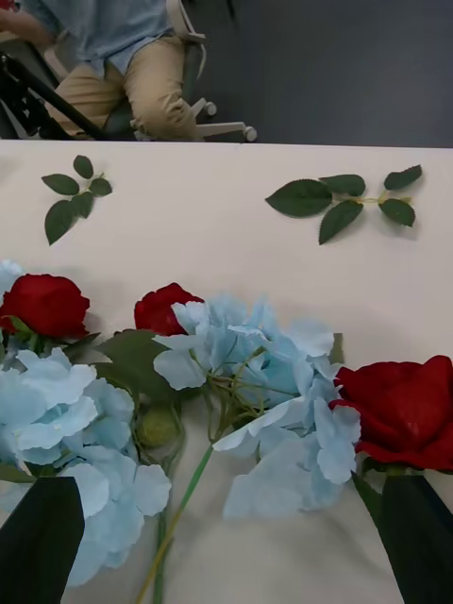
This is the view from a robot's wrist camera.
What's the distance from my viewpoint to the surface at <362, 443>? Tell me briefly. The surface at <362, 443> sits about 8.5 in away.
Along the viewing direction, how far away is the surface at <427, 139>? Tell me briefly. I'd say 54.7 in.
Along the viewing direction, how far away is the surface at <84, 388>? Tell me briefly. Looks like 10.3 in.
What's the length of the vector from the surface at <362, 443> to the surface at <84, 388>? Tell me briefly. Looks like 7.3 in.
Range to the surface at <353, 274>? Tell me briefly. 13.4 in, roughly.
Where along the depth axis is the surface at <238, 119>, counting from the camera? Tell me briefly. Roughly 73.7 in.
